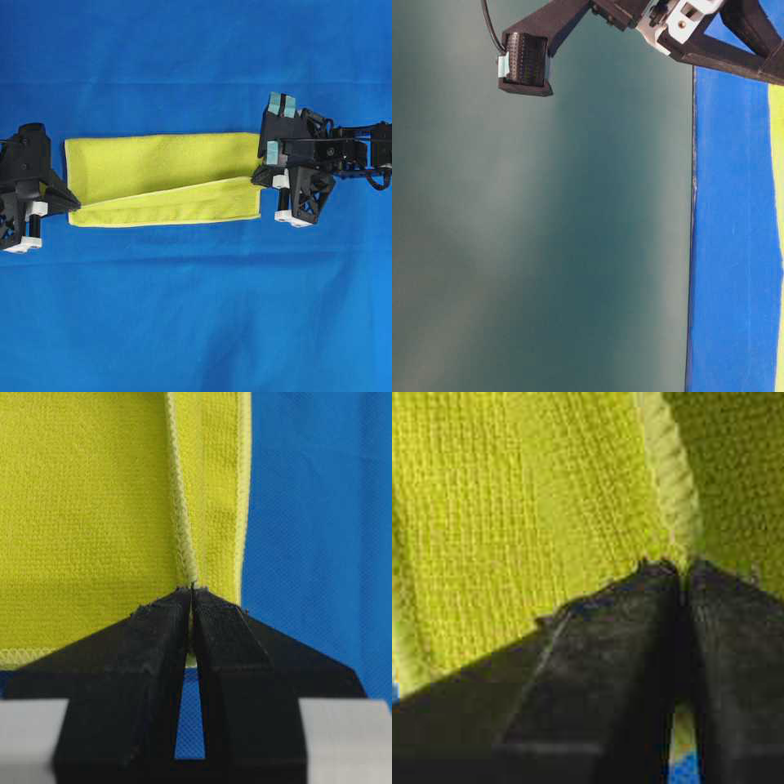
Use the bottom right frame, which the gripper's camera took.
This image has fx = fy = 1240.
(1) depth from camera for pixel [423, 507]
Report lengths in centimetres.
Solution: 19.3
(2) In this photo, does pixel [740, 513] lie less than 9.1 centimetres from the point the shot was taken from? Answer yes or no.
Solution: No
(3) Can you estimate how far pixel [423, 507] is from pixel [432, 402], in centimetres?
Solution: 1.7
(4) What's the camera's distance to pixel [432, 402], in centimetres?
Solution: 19.5
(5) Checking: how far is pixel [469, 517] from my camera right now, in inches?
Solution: 7.6
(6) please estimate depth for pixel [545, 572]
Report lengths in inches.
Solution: 7.5
